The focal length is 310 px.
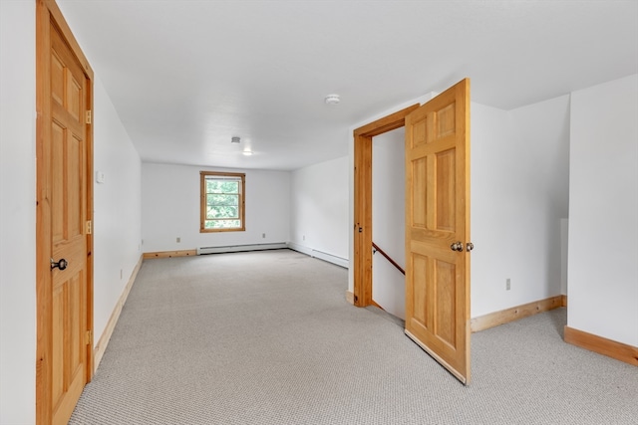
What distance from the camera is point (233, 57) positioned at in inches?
79.7

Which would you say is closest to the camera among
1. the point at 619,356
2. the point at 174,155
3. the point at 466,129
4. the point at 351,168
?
the point at 466,129

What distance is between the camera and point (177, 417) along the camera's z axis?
1717 millimetres

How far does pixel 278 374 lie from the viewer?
2.15 m

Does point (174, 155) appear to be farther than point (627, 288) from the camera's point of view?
Yes

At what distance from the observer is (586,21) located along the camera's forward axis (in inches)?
64.3

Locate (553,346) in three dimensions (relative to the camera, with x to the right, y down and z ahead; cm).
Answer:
(196, 112, 259)

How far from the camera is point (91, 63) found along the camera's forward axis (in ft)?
6.90

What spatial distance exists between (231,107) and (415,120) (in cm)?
174

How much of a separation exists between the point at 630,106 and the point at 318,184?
522cm

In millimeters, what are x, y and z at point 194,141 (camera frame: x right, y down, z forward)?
(-1839, -1049, 4613)

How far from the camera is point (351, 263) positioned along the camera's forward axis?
3730mm

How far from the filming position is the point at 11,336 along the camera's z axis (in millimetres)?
1027

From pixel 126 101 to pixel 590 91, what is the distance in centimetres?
397

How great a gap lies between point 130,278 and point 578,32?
5212mm

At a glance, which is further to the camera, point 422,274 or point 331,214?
point 331,214

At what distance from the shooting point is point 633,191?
2.32 meters

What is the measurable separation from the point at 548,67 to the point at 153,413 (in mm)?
3329

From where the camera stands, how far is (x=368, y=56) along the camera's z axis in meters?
2.02

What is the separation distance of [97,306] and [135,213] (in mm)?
3183

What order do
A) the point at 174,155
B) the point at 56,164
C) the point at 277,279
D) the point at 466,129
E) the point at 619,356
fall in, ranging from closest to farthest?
1. the point at 56,164
2. the point at 466,129
3. the point at 619,356
4. the point at 277,279
5. the point at 174,155

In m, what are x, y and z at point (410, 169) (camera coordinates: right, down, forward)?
(0.79, -0.37, 2.68)

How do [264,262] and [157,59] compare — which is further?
[264,262]
